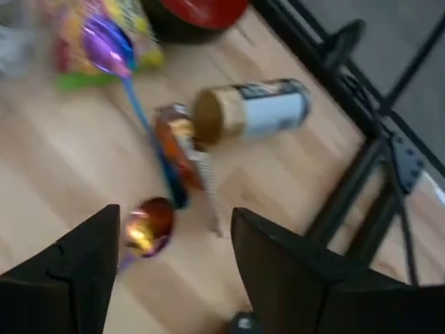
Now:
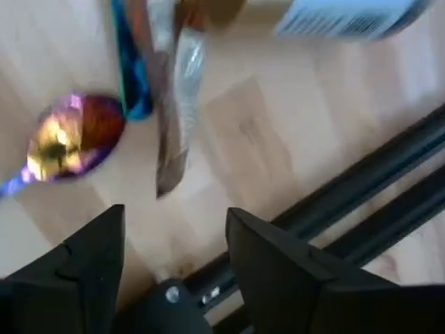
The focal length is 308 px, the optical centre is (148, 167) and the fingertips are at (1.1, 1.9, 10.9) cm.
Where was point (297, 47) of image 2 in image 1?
[256, 143]
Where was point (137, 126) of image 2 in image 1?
[182, 214]
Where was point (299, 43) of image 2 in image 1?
[256, 141]
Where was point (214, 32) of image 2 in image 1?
[210, 150]
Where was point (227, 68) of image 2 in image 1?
[223, 166]
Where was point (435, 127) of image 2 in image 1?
[358, 165]
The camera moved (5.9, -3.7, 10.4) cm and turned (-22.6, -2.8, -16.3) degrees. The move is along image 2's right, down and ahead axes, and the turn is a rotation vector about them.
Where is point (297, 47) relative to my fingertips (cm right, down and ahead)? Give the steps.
In image 1: (256, 143)
Lens distortion: small
Without the rotation = (256, 143) rotated by (22.6, 2.8, 16.3) degrees = (306, 49)
Disparity in x = 306 - 297 = 9 px, too small to triangulate
Depth ≈ 21.3 cm
Right of the camera = (x - centre x) * depth / focal length = (297 - 148) * 21.3 / 308 = 10.3 cm
Down from the camera = (y - centre y) * depth / focal length = (47 - 167) * 21.3 / 308 = -8.3 cm
Offset = (right, down, depth) - fingertips = (10.3, -8.3, 21.3) - (1.1, 1.9, 10.9) = (9.2, -10.2, 10.4) cm
Between the fingers? no
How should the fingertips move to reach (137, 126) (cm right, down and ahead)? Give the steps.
In image 1: (182, 214)
Lens distortion: small
Without the rotation = (182, 214) rotated by (22.6, 2.8, 16.3) degrees = (201, 102)
Disparity in x = 201 - 137 = 64 px
Pixels from centre = 201 - 148 = 53 px
Depth = (focal length * move right - pixels from centre * move ahead) / disparity = (308 * 5.9 - 53 * 10.4) / 64 = (1817.2 - 551.2) / 64 = 1266 / 64 = 19.8 cm
Right of the camera = (x - centre x) * depth / focal length = (137 - 148) * 19.8 / 308 = -0.7 cm
Down from the camera = (y - centre y) * depth / focal length = (126 - 167) * 19.8 / 308 = -2.6 cm
Offset = (right, down, depth) - fingertips = (-0.7, -2.6, 19.8) - (1.1, 1.9, 10.9) = (-1.8, -4.5, 8.9) cm
Between the fingers? no
